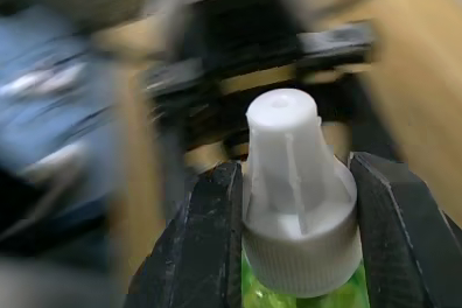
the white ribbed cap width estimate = 2 cm.
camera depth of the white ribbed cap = 9 cm.
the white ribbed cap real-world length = 4 cm.
